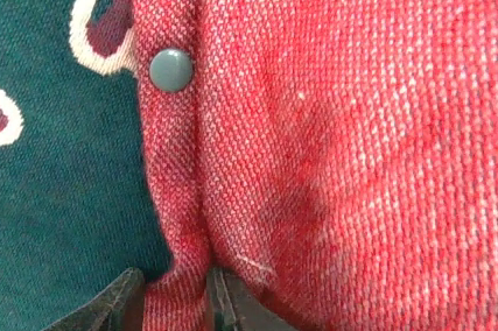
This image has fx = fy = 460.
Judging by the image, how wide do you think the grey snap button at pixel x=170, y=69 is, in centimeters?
About 1.1 cm.
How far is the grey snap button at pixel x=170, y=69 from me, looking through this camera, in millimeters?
Depth: 118 mm.
